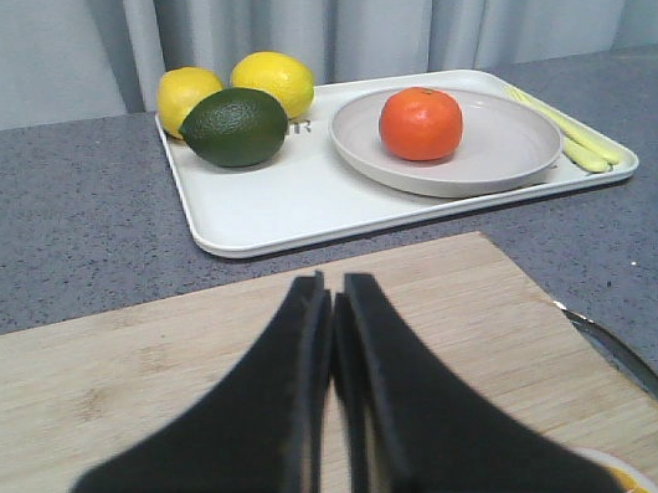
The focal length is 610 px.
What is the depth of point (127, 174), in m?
0.503
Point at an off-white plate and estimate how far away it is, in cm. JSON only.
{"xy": [509, 144], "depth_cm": 56.2}
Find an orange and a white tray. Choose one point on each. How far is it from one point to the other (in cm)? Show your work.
Orange: pixel (421, 122), depth ≈ 48.6 cm
White tray: pixel (302, 199), depth ≈ 46.7 cm
Difference in the image plane ≈ 11.2 cm
Depth difference = 48.6 − 46.7 = 1.9 cm
Distance = √(difference in the image plane² + depth difference²) = √(11.2² + 1.9²) = 11.4 cm
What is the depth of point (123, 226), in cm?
43.5
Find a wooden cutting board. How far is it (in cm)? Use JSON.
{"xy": [35, 404], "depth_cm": 28.0}
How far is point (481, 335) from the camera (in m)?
0.324
